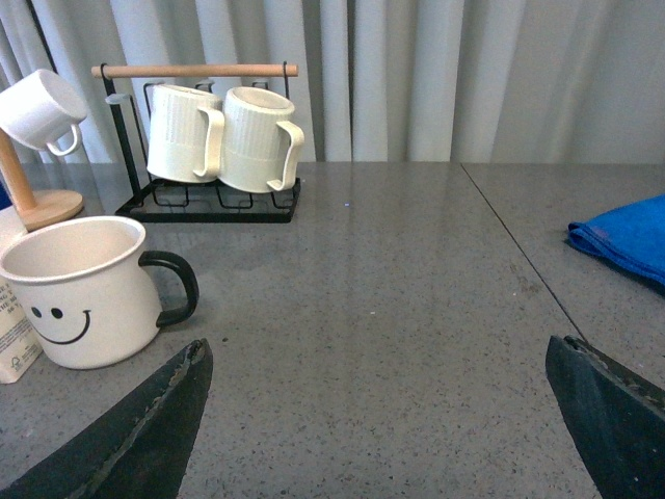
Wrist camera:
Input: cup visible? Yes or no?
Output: yes
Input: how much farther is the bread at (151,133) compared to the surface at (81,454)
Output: This photo doesn't show any bread.
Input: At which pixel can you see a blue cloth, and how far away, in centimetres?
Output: (623,242), 42.2 cm
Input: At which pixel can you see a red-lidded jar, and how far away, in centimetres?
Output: There isn't a red-lidded jar in this view.
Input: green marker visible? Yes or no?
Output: no
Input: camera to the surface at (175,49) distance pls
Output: roughly 66.3 cm
